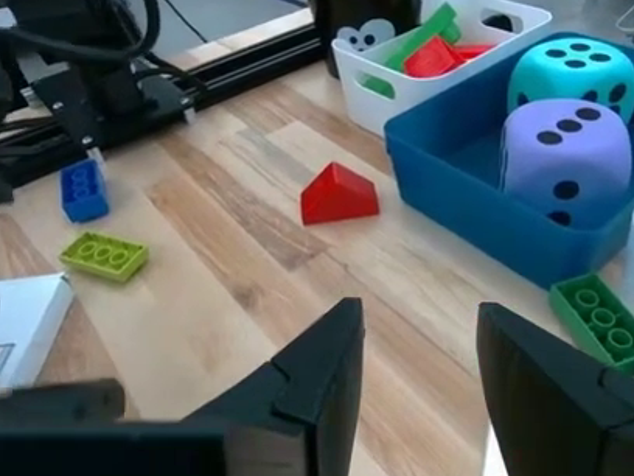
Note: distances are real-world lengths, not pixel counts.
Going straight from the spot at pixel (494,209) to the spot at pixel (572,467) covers 0.281 metres.
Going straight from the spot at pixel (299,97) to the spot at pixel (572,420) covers 0.566 metres.
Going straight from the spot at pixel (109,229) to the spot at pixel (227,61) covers 0.295 metres.
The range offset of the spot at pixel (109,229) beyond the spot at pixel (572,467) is 0.395 metres.
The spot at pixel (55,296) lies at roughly 0.379 metres from the camera.
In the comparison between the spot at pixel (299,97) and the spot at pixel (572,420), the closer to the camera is the spot at pixel (572,420).
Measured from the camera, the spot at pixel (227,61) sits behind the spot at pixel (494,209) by 0.324 metres.
